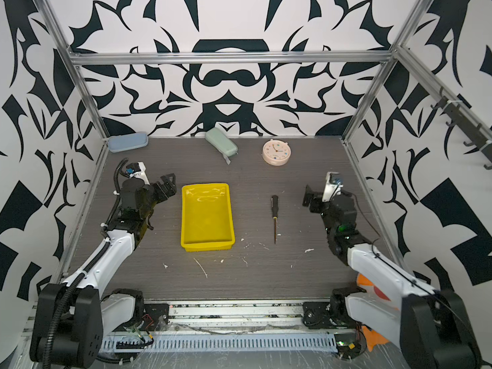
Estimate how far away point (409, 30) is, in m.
0.865
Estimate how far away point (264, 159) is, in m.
1.139
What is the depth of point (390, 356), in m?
0.692
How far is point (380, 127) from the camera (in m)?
1.040
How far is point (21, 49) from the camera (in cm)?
74.0
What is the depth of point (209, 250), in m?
0.896
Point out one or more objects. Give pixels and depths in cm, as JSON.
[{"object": "pink round alarm clock", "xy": [276, 152], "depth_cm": 114.2}]
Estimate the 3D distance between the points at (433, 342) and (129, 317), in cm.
61.1
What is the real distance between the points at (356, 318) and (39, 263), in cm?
91.2
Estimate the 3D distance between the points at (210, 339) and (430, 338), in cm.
52.3
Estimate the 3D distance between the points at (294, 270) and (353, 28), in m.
0.860
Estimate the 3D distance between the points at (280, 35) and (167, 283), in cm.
93.9
